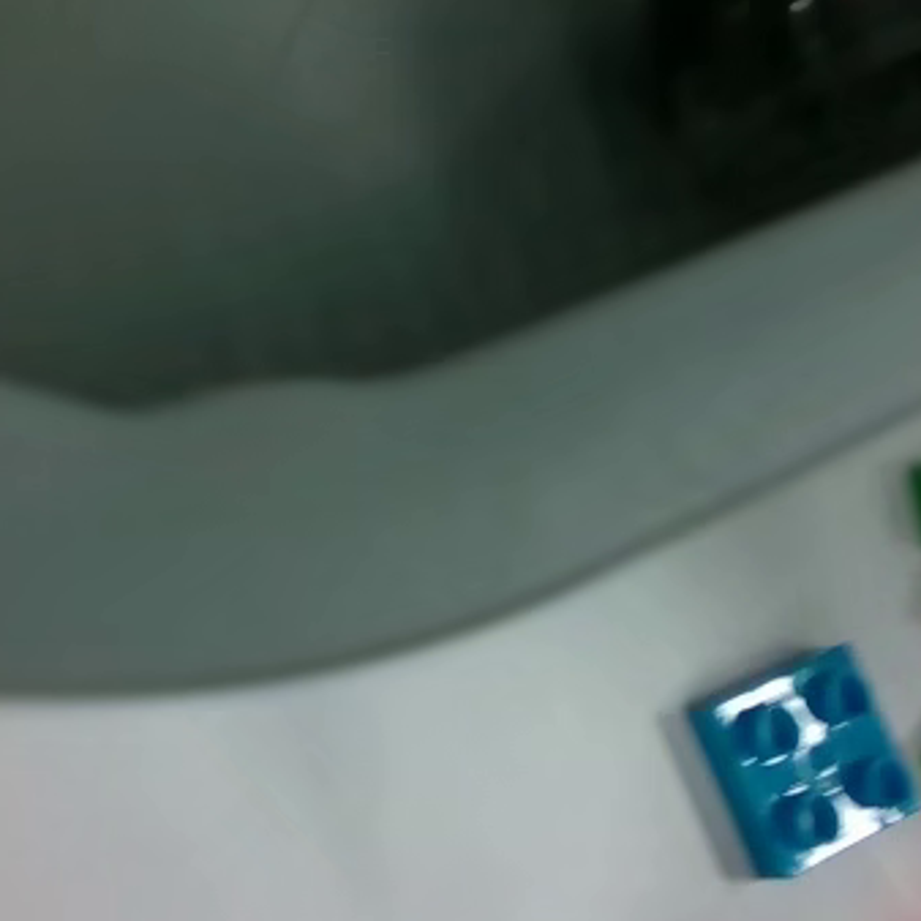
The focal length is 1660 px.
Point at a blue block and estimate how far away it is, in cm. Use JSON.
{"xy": [799, 764], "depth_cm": 27.9}
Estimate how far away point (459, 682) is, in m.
0.269
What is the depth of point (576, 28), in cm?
30.4
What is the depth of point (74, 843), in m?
0.240
